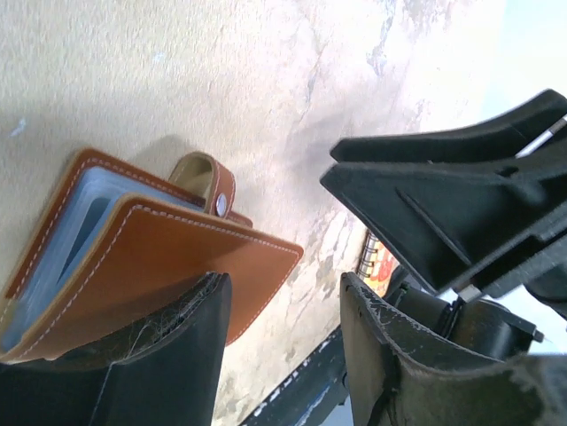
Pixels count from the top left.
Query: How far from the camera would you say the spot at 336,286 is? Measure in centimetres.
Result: Around 34.4 cm
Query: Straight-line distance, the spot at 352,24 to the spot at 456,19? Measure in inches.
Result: Around 8.0 in
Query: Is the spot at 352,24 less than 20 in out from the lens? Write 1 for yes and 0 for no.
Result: 1
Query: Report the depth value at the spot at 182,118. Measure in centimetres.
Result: Around 16.4 cm
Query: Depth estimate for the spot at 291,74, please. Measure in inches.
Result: Around 8.2 in
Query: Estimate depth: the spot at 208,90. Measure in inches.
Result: Around 6.7 in
